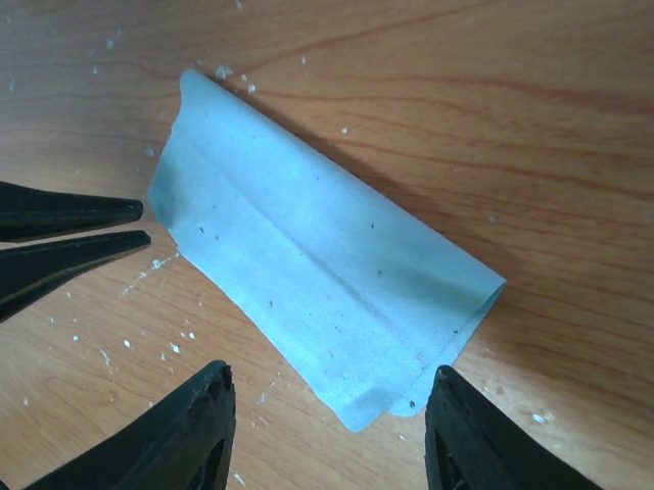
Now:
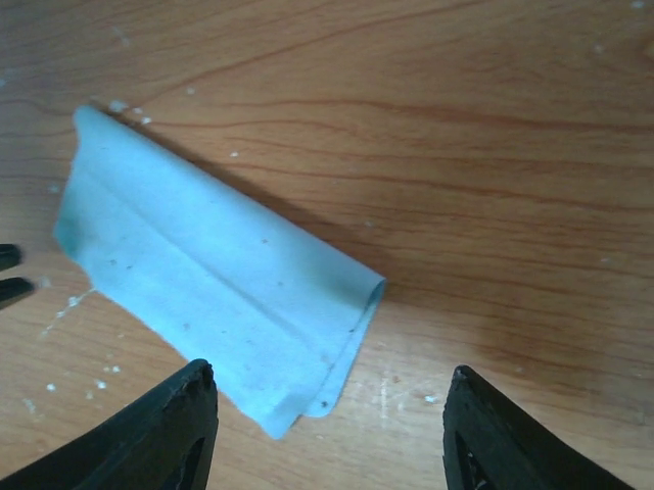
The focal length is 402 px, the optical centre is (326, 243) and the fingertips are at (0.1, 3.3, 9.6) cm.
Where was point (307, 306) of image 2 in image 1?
[407, 299]
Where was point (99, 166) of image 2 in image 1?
[198, 132]
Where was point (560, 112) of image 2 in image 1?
out of view
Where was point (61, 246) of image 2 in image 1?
[153, 209]
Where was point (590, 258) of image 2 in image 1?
out of view
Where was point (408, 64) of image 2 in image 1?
[567, 43]
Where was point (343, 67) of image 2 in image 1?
[485, 43]
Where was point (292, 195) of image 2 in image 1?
[405, 179]
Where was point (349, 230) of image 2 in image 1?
[468, 223]
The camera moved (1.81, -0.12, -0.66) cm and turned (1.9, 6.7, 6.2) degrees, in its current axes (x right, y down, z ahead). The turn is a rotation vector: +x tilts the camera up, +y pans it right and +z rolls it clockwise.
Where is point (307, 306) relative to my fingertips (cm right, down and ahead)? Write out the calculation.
Match in image 1: (407, 299)
Lens distortion: small
Without the rotation = (407, 299) rotated by (-1.9, -6.7, -6.2) degrees = (366, 305)
Parallax in x = 366 - 307 = 59 px
Pixels from centre = 366 - 326 = 40 px
Depth = (focal length * move right - pixels from centre * move ahead) / parallax = (402 * 1.81 - 40 * (-0.66)) / 59 = (727.62 - (-26.4)) / 59 = 754.02 / 59 = 12.8 cm
Right of the camera = (x - centre x) * depth / focal length = (307 - 326) * 12.8 / 402 = -0.6 cm
Down from the camera = (y - centre y) * depth / focal length = (306 - 243) * 12.8 / 402 = 2.0 cm
Offset = (right, down, depth) - fingertips = (-0.6, 2.0, 12.8) - (0.1, 3.3, 9.6) = (-0.7, -1.3, 3.2) cm
Between the fingers? no
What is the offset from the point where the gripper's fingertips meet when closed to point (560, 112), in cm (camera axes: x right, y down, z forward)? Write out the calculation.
Match in image 1: out of view, so can't triangulate
Depth by eye ~ 9.2 cm
Right of the camera = (x - centre x) * depth / focal length = (560 - 326) * 9.2 / 402 = 5.4 cm
Down from the camera = (y - centre y) * depth / focal length = (112 - 243) * 9.2 / 402 = -3.0 cm
Offset = (right, down, depth) - fingertips = (5.4, -3.0, 9.2) - (0.1, 3.3, 9.6) = (5.3, -6.3, -0.4) cm
Between the fingers? no
